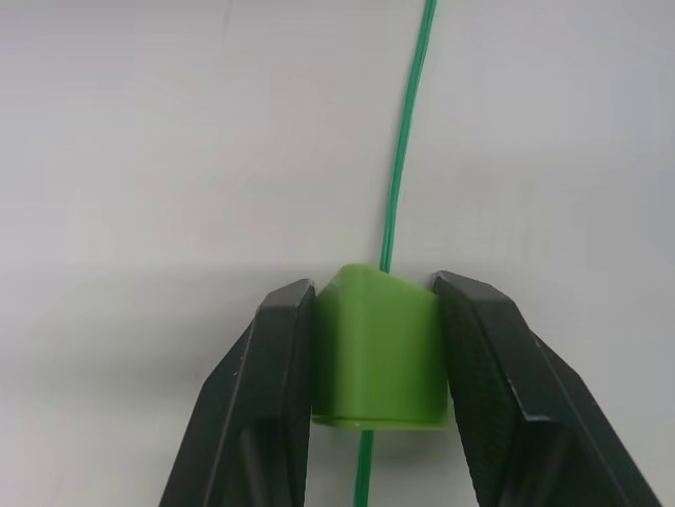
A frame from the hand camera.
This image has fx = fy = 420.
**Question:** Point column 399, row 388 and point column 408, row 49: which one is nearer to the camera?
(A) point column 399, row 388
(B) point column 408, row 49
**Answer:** A

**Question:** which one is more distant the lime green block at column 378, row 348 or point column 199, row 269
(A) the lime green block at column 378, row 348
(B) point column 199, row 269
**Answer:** B

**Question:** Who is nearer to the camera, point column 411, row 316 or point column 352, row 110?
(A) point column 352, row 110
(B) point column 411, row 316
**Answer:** B

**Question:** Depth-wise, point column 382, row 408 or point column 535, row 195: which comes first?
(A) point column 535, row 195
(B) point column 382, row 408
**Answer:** B

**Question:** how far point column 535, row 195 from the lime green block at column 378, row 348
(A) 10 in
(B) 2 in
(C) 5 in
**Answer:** B

